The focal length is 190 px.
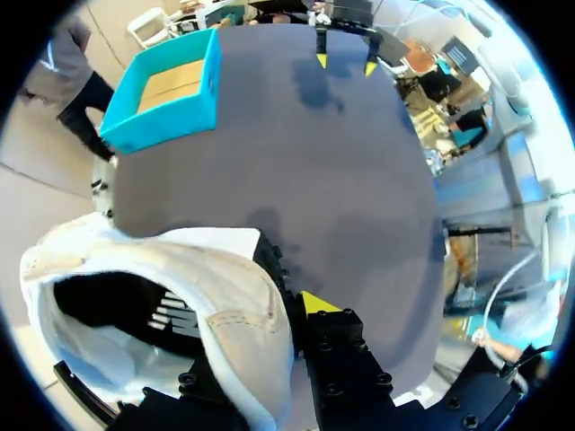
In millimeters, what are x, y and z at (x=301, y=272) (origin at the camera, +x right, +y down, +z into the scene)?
(34, 116, 408)

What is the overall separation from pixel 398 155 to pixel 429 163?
80.5 cm

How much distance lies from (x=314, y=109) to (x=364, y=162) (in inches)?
8.04

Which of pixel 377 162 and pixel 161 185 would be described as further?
pixel 377 162

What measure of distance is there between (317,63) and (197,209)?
62.0 cm

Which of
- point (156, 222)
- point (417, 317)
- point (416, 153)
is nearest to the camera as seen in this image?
point (156, 222)

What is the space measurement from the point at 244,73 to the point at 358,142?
415mm

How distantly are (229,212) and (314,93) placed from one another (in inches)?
16.51

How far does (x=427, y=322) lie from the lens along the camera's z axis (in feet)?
1.389

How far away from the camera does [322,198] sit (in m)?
0.432

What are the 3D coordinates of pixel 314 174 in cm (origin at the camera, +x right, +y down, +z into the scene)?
(6.6, -10.7, 43.7)

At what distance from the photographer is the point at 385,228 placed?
0.440 metres

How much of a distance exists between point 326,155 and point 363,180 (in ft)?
0.368

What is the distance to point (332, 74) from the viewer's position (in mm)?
491

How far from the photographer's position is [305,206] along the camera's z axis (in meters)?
0.426

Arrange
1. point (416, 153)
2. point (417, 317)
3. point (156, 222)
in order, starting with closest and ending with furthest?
point (156, 222) → point (417, 317) → point (416, 153)

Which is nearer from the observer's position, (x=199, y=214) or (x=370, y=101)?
(x=199, y=214)

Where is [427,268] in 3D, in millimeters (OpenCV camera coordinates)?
(423, 144, 442)

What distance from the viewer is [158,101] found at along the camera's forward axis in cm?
41.8

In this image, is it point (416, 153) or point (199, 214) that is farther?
point (416, 153)

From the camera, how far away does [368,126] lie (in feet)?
1.553

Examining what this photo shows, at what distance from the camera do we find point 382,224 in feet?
1.444

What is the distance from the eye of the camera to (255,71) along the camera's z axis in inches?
18.25
